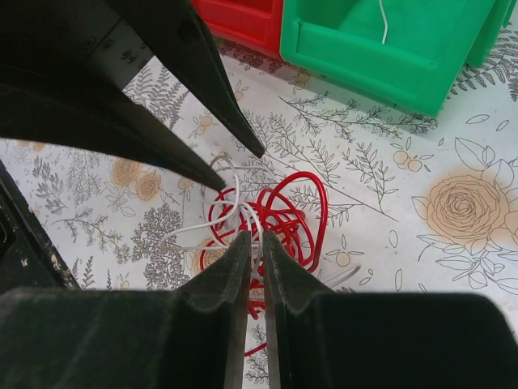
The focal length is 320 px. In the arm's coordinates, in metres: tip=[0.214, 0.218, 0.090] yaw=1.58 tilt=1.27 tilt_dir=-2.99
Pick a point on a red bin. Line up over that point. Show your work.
Red bin: at (248, 23)
Where the gripper would land: (256, 238)
Error right in the image ≈ -0.022 m
Error up in the image ≈ 0.178 m
Image right, in the arm's axes = (cos(yaw), sin(yaw)) = (cos(1.58), sin(1.58)) = (-0.009, 1.000)
Image up, in the arm's axes = (-sin(yaw), cos(yaw)) = (-1.000, -0.009)
Move = error right * image right + error up * image up = -0.022 * (-0.009, 1.000) + 0.178 * (-1.000, -0.009) = (-0.178, -0.024) m
New position = tip + move = (0.214, 0.218) + (-0.178, -0.024) = (0.036, 0.194) m
Distance to move = sqrt((-0.178)^2 + (-0.024)^2) = 0.180 m
Lined up to begin with (within 0.02 m)? 0.180 >= 0.02, so no
